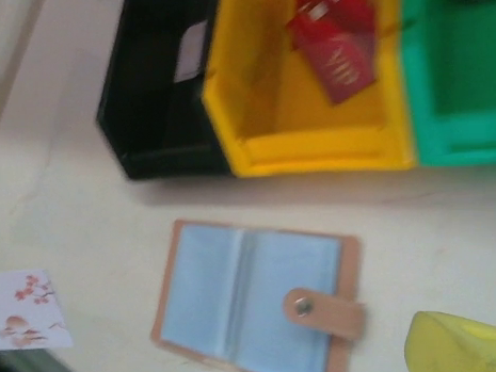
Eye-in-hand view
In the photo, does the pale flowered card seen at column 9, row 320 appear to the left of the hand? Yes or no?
Yes
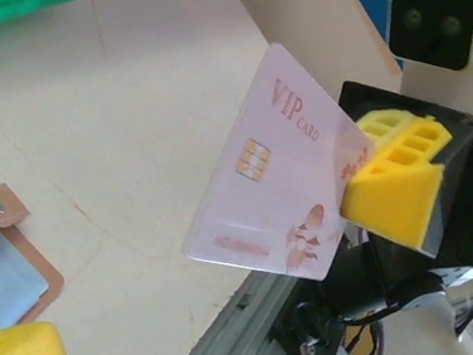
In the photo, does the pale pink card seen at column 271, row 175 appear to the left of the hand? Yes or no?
Yes
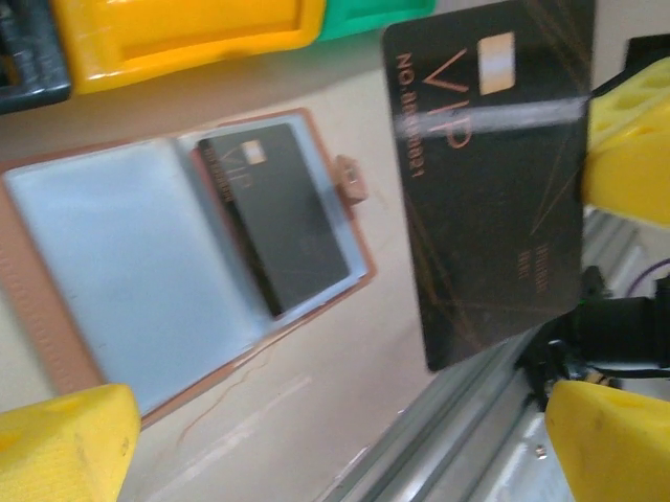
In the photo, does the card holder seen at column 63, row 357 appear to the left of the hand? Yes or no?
Yes
